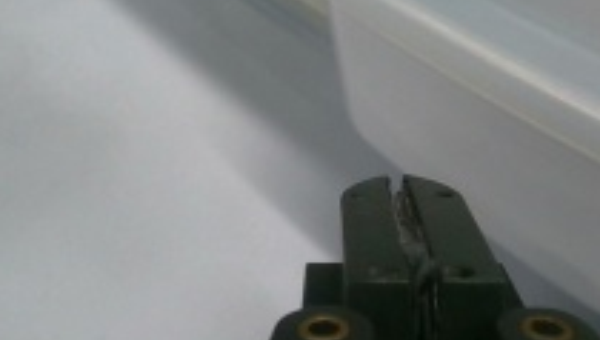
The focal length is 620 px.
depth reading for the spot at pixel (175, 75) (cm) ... 24.4
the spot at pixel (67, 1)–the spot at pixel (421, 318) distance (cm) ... 26.1
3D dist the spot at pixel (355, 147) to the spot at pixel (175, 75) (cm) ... 8.2
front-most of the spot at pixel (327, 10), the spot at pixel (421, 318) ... spot at pixel (421, 318)
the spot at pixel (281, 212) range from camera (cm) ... 19.4
